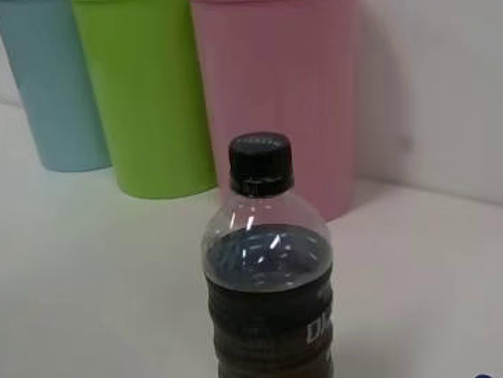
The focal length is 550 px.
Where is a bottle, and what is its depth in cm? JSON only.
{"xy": [268, 309], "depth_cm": 26.7}
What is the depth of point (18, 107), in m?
1.045
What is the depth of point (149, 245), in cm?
54.7
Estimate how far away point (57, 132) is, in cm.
70.5
